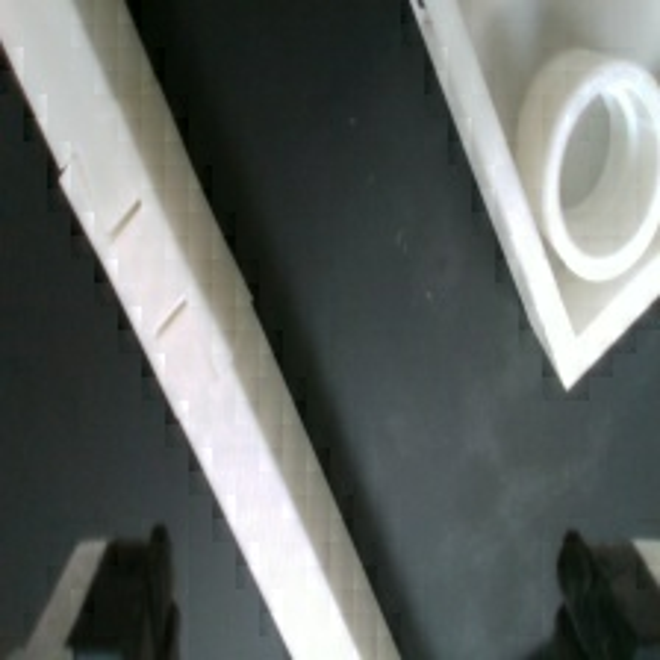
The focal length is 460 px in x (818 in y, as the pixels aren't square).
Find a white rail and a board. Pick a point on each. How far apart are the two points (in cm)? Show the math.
White rail: pixel (184, 340), depth ≈ 13.6 cm
Board: pixel (222, 360), depth ≈ 13.8 cm
Difference across the image ≈ 1.1 cm
Depth difference = 13.8 - 13.6 = 0.2 cm
Straight-line distance = sqrt(difference across the image^2 + depth difference^2) = sqrt(1.1^2 + 0.2^2) = 1.1 cm
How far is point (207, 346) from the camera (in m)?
0.137
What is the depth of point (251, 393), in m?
0.144
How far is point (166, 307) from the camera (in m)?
0.133
